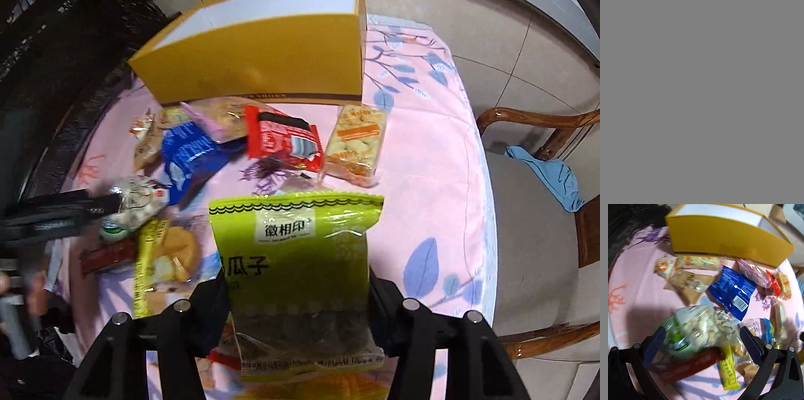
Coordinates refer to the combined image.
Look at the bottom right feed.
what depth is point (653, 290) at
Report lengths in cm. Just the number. 19.1
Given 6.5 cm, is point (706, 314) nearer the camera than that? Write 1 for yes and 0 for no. 0
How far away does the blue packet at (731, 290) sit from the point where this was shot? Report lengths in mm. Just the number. 160
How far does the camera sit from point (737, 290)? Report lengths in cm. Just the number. 15.8
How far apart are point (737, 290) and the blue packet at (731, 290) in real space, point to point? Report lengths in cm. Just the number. 1.1
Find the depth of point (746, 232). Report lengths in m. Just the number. 0.139
